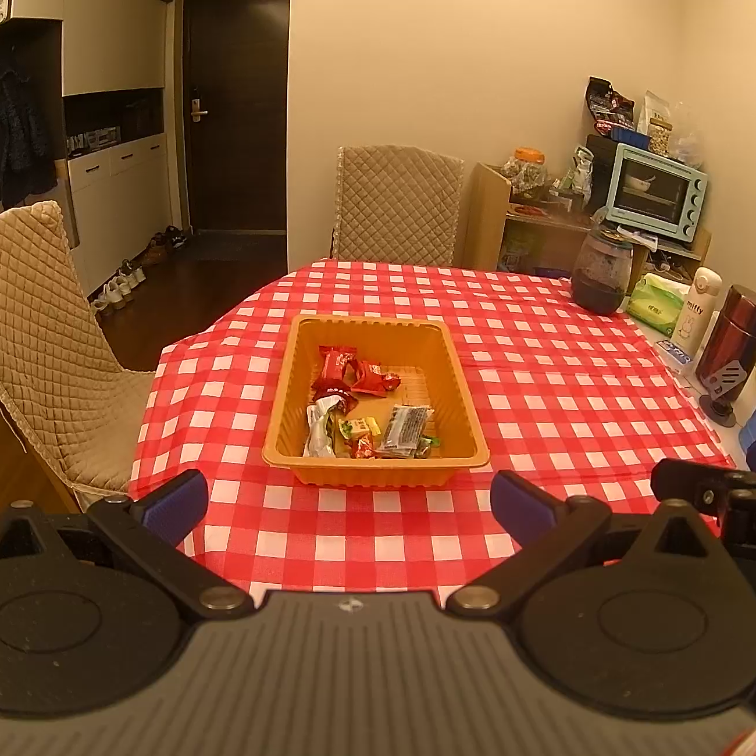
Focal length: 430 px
The span of the orange plastic tray near 417,350 from edge to edge is 22 cm.
The camera sees the orange plastic tray near 417,350 at a depth of 61 cm.
